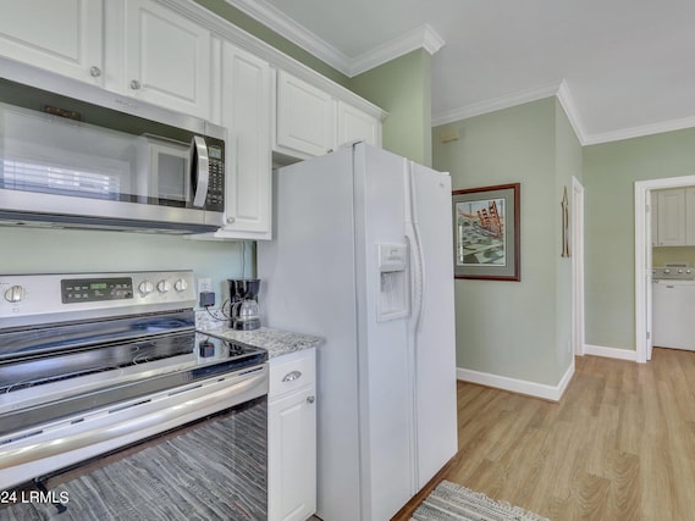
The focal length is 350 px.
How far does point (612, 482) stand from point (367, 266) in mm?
1926

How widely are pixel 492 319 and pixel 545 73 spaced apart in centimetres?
218

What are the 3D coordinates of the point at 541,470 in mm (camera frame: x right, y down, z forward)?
(1169, 1262, 2047)

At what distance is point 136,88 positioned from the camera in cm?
140

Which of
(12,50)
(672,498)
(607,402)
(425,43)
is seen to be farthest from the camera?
(607,402)

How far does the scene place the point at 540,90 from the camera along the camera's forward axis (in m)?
2.97

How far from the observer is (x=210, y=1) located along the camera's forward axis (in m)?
1.94

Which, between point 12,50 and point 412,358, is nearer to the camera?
point 12,50

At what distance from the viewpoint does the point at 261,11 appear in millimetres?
2113

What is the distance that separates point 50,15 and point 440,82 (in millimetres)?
2588

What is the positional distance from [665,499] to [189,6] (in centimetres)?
332

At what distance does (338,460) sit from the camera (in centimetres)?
162

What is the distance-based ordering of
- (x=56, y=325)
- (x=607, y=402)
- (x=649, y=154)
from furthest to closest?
(x=649, y=154) > (x=607, y=402) > (x=56, y=325)

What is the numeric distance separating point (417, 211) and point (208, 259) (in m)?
1.16

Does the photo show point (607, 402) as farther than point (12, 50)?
Yes

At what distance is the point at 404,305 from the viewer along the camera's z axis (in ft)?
5.70

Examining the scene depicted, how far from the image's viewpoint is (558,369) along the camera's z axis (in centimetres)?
306

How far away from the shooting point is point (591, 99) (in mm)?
3251

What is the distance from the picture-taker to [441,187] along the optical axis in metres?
2.02

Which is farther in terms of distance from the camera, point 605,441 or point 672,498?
point 605,441

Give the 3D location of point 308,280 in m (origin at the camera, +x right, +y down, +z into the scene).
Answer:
(-0.19, 0.10, 1.74)

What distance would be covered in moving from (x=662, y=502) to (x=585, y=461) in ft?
1.29

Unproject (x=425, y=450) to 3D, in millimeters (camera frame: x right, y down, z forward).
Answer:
(426, 1030, 1870)
